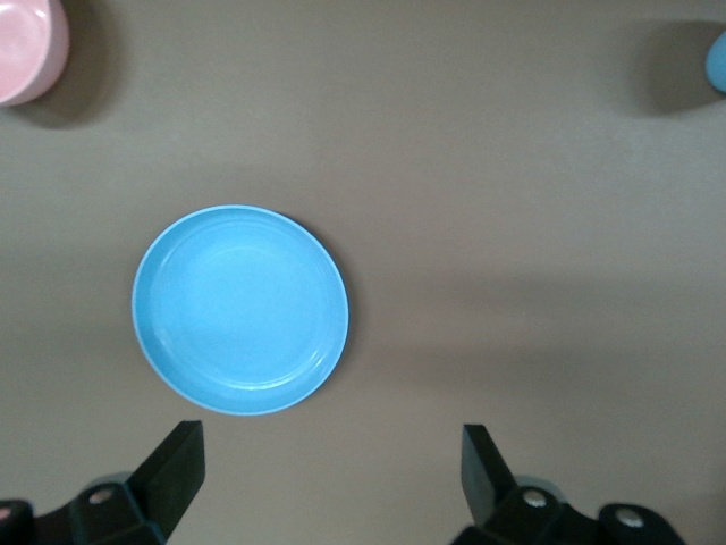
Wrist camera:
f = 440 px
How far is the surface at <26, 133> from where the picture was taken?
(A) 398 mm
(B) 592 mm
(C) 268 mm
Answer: A
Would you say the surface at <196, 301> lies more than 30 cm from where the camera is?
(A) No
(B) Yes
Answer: B
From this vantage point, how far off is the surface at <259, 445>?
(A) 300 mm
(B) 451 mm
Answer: B
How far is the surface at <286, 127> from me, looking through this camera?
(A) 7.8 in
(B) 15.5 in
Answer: B
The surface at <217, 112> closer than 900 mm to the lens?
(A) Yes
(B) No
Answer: A
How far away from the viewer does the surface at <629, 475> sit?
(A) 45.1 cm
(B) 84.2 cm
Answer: A
